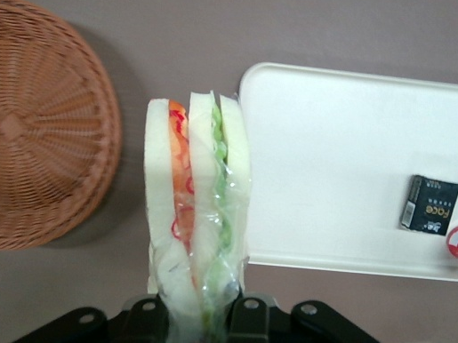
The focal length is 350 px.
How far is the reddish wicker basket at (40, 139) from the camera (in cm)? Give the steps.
True size ≈ 27.1 cm
Edges: (40, 8), (40, 244)
Size in pixels = 244 - 8 = 236 px
Distance from the camera = focal length × true size / size in pixels = 350 × 27.1 / 236 = 40.2 cm
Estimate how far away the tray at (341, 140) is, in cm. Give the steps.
True size ≈ 26.8 cm
Edges: (363, 272), (385, 77)
Size in pixels = √((385 - 363)² + (272 - 77)²) = 196 px
Distance from the camera = focal length × true size / size in pixels = 350 × 26.8 / 196 = 47.9 cm
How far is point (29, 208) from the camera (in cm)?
45.2
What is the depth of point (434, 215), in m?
0.45
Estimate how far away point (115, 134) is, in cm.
39.6
